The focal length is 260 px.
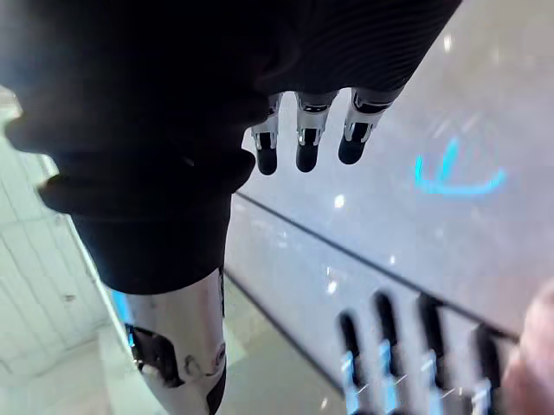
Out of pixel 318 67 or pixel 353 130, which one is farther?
pixel 353 130

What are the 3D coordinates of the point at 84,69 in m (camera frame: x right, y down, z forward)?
(-0.029, -0.023, 0.040)

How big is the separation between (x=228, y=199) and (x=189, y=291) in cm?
3.0

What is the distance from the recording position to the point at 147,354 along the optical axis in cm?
8.2

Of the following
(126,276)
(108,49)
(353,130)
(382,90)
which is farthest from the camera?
(353,130)

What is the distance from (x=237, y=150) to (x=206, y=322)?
2.19 inches

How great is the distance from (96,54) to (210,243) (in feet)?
0.156

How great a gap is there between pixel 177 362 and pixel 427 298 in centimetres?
23.8

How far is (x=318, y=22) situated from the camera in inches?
2.12

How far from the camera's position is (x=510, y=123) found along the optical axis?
165 mm

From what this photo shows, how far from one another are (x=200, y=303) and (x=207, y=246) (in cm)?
2.0

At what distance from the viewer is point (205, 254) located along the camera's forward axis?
0.074m

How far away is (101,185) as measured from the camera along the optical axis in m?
0.051

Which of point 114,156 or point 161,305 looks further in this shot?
point 161,305

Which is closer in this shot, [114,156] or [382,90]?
[114,156]

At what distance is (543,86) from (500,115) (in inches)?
0.97

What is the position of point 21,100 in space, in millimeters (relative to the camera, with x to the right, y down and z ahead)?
(-45, -21, 46)

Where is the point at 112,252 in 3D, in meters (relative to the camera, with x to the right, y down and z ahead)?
(-0.038, 0.009, 0.063)

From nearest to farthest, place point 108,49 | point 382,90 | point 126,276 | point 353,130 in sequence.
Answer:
point 108,49 → point 126,276 → point 382,90 → point 353,130

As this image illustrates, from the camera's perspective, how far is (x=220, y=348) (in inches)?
3.61

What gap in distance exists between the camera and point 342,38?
0.200ft

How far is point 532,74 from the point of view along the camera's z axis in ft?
0.491

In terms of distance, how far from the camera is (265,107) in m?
0.058
